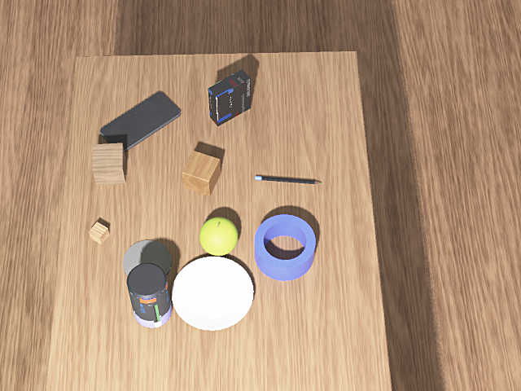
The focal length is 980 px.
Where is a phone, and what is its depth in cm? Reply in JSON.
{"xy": [141, 121], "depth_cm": 191.7}
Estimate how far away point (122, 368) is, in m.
1.657
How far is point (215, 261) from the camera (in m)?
1.743
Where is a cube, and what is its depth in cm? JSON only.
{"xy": [98, 233], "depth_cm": 176.6}
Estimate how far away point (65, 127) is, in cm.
268.9
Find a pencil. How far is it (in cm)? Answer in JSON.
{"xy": [286, 180], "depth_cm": 184.8}
